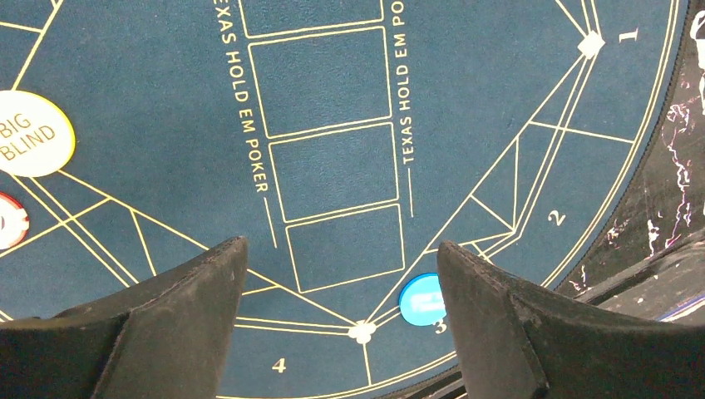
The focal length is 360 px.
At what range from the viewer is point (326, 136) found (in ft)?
0.82

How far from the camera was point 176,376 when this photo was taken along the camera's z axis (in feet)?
0.29

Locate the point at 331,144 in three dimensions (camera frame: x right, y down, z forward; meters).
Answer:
(-0.010, -0.041, 0.253)

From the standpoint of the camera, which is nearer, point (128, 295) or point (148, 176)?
point (128, 295)

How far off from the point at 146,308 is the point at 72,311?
0.063 ft

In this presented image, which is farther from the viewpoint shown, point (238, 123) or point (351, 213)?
point (351, 213)

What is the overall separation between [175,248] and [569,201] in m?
0.33

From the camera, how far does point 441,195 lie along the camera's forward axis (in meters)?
0.28

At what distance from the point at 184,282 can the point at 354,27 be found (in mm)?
197

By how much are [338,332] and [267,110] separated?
0.19 m

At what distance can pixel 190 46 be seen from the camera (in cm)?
21.5

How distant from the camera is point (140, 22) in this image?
20.6 cm

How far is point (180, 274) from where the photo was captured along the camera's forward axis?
0.10m

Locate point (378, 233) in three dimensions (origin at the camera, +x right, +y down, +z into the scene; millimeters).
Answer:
(26, 24, 285)

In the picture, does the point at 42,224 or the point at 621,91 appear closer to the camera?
the point at 42,224

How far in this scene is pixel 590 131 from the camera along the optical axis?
294 mm

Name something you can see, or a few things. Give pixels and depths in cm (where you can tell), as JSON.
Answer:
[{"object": "red chip", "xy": [7, 220]}, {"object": "round mat", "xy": [332, 100], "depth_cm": 24.4}]

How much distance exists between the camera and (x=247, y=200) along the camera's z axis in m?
0.25
